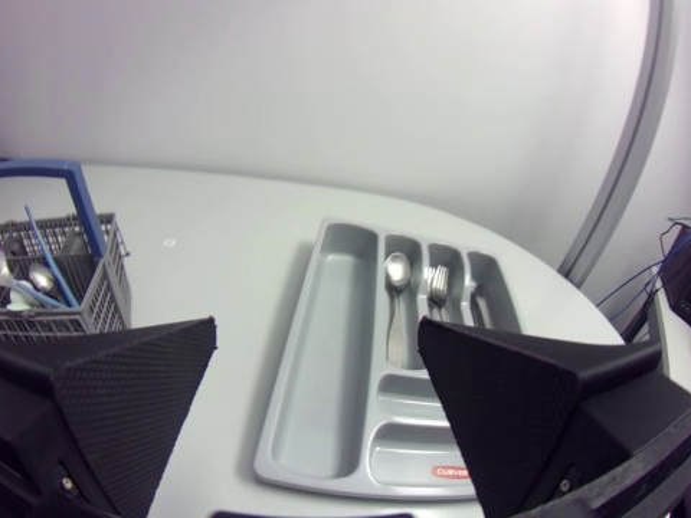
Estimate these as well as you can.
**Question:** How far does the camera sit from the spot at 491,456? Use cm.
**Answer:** The camera is 6.8 cm from the spot at 491,456.

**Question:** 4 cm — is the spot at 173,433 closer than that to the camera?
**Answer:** No

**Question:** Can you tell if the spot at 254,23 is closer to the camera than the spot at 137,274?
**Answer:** No

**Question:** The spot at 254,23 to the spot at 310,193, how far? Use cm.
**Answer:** Just about 37.0 cm.

